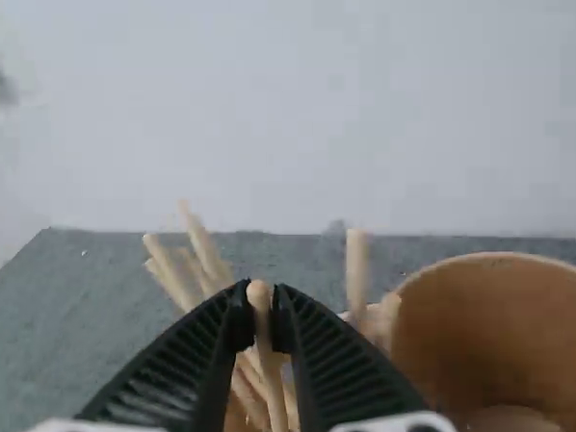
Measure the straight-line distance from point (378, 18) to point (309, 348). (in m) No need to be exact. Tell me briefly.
The distance of point (378, 18) from point (309, 348) is about 0.31 m.

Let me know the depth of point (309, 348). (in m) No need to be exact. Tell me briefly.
The camera is separated from point (309, 348) by 0.10 m.

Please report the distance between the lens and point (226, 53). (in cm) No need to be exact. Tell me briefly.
Measured from the camera, point (226, 53) is 39 cm away.

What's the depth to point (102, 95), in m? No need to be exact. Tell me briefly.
Relative to the camera, point (102, 95) sits at a depth of 0.47 m.

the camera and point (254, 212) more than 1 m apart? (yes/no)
no

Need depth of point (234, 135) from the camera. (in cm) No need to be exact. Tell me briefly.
The distance between the lens and point (234, 135) is 45 cm.

